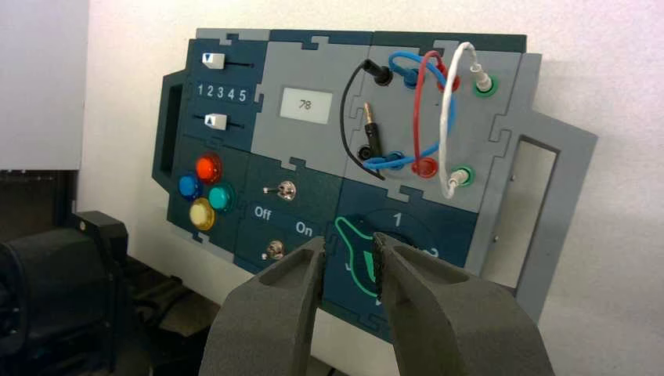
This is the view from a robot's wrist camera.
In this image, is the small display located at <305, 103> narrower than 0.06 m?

yep

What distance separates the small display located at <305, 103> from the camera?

0.271 m

